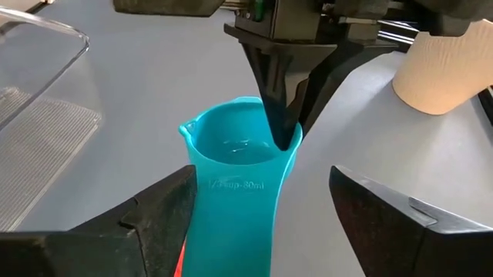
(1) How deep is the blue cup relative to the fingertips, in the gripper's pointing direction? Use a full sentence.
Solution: Along where the gripper points, the separation between its tips and the blue cup is 0.9 centimeters.
